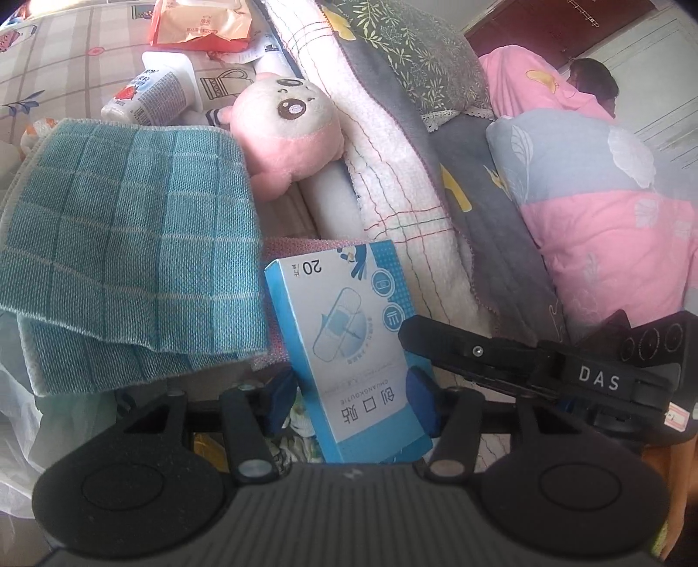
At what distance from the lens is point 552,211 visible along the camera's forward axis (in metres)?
0.38

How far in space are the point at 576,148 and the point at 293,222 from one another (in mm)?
392

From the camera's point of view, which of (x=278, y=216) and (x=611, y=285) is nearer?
(x=278, y=216)

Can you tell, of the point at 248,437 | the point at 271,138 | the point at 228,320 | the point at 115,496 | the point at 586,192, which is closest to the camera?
the point at 115,496

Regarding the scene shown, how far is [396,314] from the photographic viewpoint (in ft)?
0.53

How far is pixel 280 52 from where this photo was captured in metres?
0.28

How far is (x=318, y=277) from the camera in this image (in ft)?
0.49

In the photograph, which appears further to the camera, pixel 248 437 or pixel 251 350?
pixel 251 350

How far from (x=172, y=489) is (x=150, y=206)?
138 millimetres

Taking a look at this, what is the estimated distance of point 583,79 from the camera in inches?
29.00

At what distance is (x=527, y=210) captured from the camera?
16.86 inches

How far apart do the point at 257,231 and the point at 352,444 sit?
0.12 metres

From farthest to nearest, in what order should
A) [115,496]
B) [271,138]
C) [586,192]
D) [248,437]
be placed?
[586,192] → [271,138] → [248,437] → [115,496]

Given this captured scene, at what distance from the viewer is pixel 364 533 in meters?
0.04

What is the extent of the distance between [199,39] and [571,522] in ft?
1.38

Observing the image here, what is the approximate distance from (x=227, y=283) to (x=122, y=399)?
3.45 inches

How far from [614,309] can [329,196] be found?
40.6cm

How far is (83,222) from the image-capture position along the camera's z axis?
102mm

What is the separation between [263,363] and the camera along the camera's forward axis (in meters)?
0.20

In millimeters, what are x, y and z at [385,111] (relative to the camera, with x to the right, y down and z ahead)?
(29, -171, 263)

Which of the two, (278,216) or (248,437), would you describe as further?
(278,216)

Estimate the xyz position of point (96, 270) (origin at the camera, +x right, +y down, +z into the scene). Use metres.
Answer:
(-0.109, -0.011, 0.106)

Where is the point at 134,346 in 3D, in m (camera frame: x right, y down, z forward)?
(-0.094, 0.021, 0.116)
